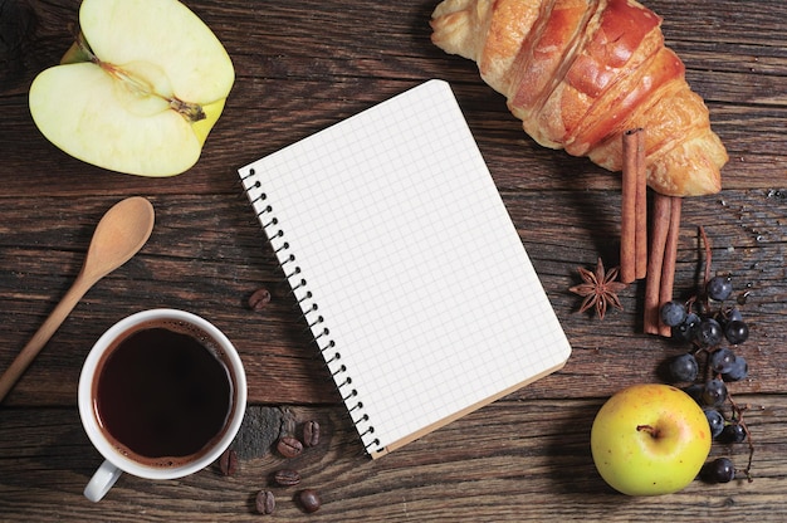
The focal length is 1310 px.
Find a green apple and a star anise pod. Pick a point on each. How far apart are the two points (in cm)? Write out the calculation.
Green apple: at (650, 440), depth: about 69.0 cm
Star anise pod: at (599, 289), depth: about 72.2 cm
Gap across the image: about 8.2 cm
Depth gap = 72.2 - 69.0 = 3.2 cm
Distance = sqrt(gap across the image^2 + depth gap^2) = sqrt(8.2^2 + 3.2^2) = 8.8 cm
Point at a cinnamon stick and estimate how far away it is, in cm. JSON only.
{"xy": [629, 205], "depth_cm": 70.4}
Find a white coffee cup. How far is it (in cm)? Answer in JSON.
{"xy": [118, 387], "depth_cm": 68.2}
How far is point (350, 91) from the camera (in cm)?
72.7
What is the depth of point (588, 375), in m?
0.735
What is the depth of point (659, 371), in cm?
73.7
